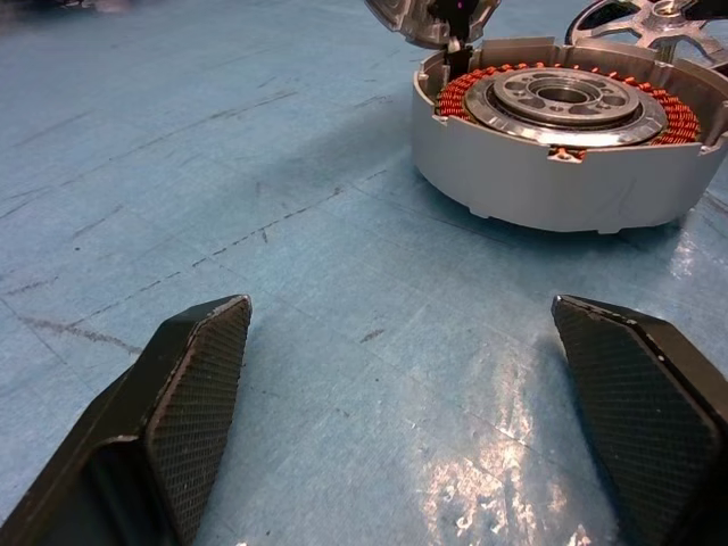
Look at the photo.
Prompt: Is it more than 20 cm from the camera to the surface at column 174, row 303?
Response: No

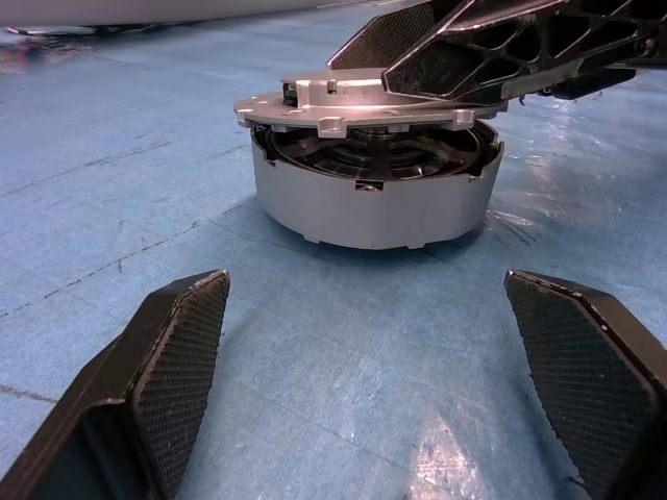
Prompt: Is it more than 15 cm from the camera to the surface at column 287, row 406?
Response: No

